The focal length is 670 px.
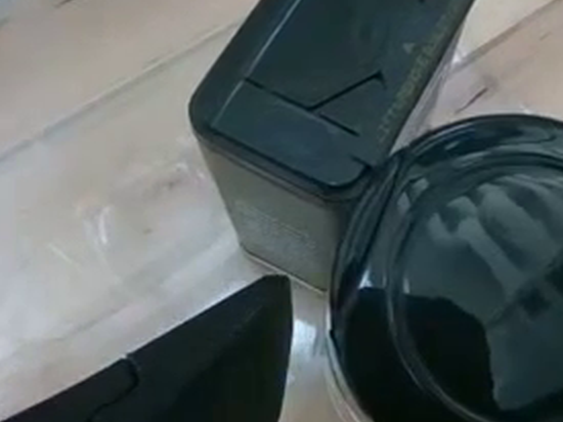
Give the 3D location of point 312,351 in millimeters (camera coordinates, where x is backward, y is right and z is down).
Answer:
(-176, 9, 36)

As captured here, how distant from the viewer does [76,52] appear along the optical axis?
20.5 cm

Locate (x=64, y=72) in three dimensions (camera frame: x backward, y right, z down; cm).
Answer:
(-20.3, -6.0, -4.0)

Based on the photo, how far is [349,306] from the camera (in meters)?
0.079

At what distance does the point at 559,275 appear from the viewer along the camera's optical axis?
7.2 cm

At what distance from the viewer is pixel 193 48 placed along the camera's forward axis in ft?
0.667

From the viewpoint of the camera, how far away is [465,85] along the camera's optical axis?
0.638 feet

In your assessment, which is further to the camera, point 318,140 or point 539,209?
point 318,140

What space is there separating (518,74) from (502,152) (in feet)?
0.426

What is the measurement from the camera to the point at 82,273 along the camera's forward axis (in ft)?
0.611

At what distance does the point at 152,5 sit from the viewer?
0.208 meters

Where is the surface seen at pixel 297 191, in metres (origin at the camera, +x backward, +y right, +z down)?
(-0.101, 0.003, -0.003)

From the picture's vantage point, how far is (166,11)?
8.16 inches

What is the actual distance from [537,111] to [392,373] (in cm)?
14.1

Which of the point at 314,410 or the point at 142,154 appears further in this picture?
the point at 142,154

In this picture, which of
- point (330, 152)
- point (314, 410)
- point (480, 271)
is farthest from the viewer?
point (314, 410)

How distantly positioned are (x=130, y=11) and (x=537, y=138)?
15.8 cm

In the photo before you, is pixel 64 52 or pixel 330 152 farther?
pixel 64 52

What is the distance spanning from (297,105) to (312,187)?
13mm

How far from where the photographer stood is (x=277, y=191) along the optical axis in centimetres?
10.6

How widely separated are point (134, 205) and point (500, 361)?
0.136 metres

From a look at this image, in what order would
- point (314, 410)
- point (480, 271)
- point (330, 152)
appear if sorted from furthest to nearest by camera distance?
point (314, 410) > point (330, 152) > point (480, 271)
